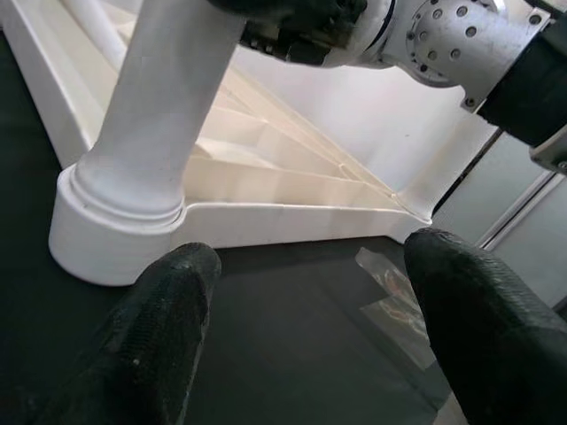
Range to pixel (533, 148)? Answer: 0.208 meters.
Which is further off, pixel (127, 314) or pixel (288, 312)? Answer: Pixel (288, 312).
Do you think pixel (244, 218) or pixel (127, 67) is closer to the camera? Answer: Pixel (127, 67).
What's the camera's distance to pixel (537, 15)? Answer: 0.184 meters.
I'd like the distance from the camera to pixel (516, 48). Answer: 0.188 meters.
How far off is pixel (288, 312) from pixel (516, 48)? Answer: 0.222 meters.
